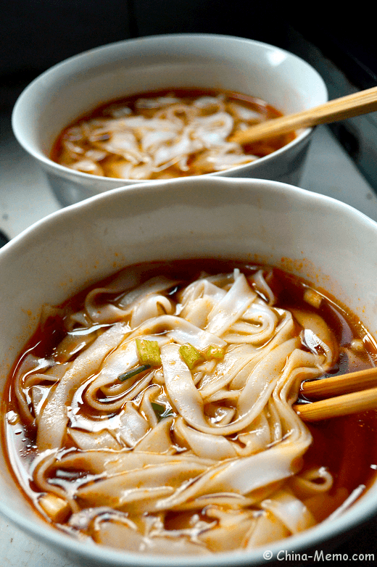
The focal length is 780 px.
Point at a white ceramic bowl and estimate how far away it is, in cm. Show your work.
Location: (164, 73)
Edges: (14, 112), (321, 80)
Apparent span = √((321 − 14)² + (112 − 80)²) = 309 px
Actual span ≈ 17.2 cm
Depth = focal length × actual span ÷ apparent span = 780 × 17.2 ÷ 309 = 43.4 cm
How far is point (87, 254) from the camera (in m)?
0.321
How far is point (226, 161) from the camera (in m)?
0.396
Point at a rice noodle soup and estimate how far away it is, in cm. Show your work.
Location: (166, 134)
Edges: (53, 149), (292, 134)
Apparent span = √((292 − 53)² + (149 − 134)²) = 239 px
Actual span ≈ 13.2 cm
Depth = focal length × actual span ÷ apparent span = 780 × 13.2 ÷ 239 = 43.1 cm
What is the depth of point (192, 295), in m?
0.323
